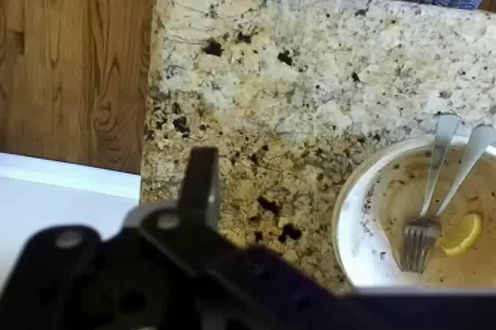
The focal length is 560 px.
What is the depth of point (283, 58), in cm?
59.7
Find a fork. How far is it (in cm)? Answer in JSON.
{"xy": [421, 231], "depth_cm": 61.2}
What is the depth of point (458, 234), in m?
0.611
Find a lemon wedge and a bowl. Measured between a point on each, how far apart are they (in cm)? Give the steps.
Lemon wedge: pixel (458, 238), depth ≈ 61.2 cm
Bowl: pixel (380, 196), depth ≈ 61.2 cm
Gap across the image ≈ 9.7 cm
Depth gap = 61.2 − 61.2 = 0.0 cm
Total distance = √(gap across the image² + depth gap²) = √(9.7² + 0.0²) = 9.7 cm
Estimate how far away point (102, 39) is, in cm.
158.8
